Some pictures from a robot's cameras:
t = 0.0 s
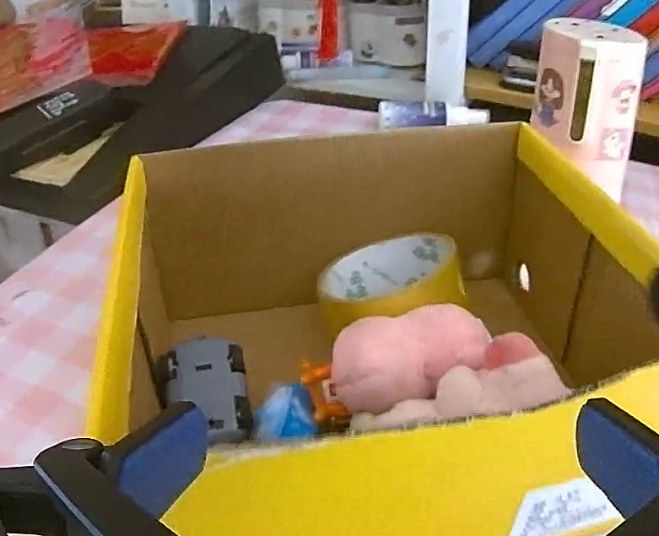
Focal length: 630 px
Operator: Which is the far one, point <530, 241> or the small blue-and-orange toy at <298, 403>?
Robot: point <530, 241>
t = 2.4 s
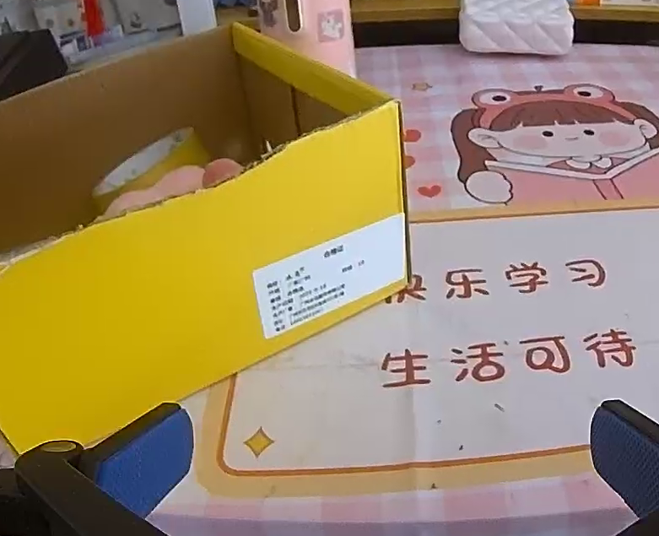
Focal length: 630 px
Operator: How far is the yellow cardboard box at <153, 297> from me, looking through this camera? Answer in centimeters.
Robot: ~27 centimetres
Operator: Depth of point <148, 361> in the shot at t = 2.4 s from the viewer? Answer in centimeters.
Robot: ~29 centimetres
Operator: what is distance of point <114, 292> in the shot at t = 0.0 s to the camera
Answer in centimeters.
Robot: ~23 centimetres
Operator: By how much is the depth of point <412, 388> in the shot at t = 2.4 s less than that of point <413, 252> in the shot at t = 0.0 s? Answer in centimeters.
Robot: 8 centimetres
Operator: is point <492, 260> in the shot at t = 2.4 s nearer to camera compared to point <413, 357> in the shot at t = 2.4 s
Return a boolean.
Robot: false
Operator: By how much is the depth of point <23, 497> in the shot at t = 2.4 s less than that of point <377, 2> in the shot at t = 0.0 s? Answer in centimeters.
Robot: 71 centimetres
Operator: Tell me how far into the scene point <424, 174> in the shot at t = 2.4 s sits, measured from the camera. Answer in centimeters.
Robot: ~46 centimetres
